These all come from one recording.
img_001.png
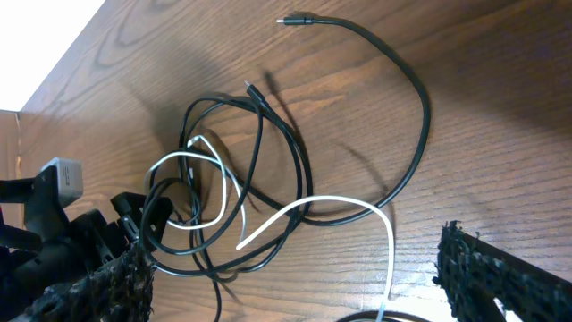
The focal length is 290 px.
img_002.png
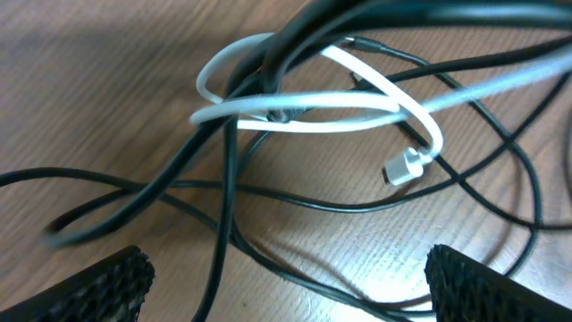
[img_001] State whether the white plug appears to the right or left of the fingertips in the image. left
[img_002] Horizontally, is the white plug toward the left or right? right
